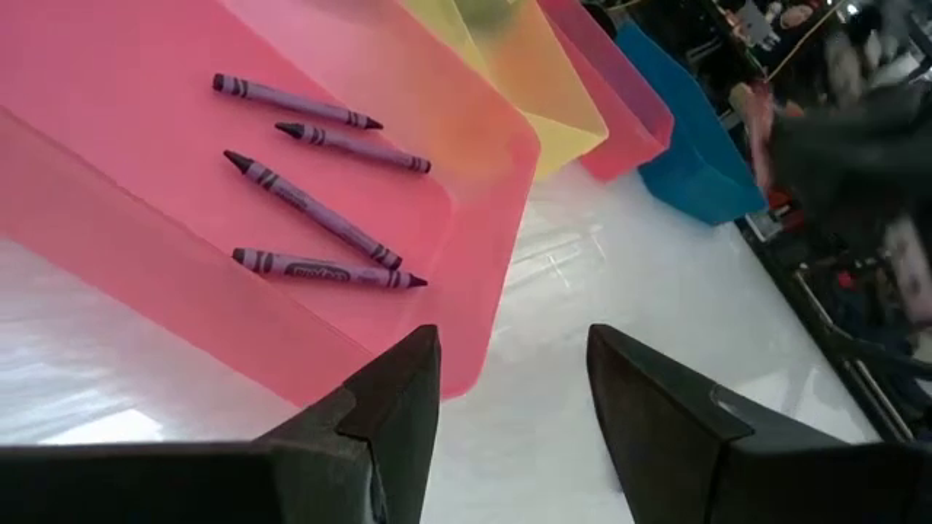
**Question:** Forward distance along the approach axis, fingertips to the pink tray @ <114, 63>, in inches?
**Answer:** Around 5.1 in to go.

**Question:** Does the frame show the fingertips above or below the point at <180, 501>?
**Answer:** The fingertips appear above the point at <180, 501> in the frame.

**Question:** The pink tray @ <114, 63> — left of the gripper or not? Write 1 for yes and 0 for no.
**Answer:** 1

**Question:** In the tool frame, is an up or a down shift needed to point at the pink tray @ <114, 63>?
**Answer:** It's up.

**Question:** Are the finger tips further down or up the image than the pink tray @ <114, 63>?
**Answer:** In the image, the finger tips appear further down.

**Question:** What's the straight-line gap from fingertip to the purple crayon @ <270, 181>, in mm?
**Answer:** About 161 mm straight-line.

